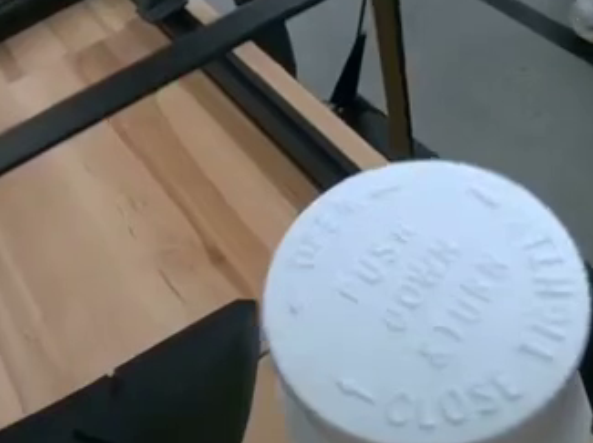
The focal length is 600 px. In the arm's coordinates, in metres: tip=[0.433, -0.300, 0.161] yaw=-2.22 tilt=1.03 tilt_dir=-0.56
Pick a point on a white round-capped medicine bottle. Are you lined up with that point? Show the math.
White round-capped medicine bottle: pixel (427, 336)
Going straight down, the gripper lands at: (422, 323)
Error right in the picture: about 0.001 m
Error up in the picture: about -0.012 m
Picture right, in the arm's axes = (cos(yaw), sin(yaw)) = (cos(-2.22), sin(-2.22)) = (-0.605, -0.797)
Picture up, in the arm's axes = (-sin(yaw), cos(yaw)) = (0.797, -0.605)
Move = error right * picture right + error up * picture up = 0.001 * (-0.605, -0.797) + (-0.012) * (0.797, -0.605) = (-0.010, 0.006) m
Target = tip + move = (0.433, -0.300) + (-0.010, 0.006) = (0.423, -0.294) m
Distance to move = sqrt((-0.010)^2 + 0.006^2) = 0.012 m
Lined up (within 0.02 m)? 0.012 < 0.02, so yes
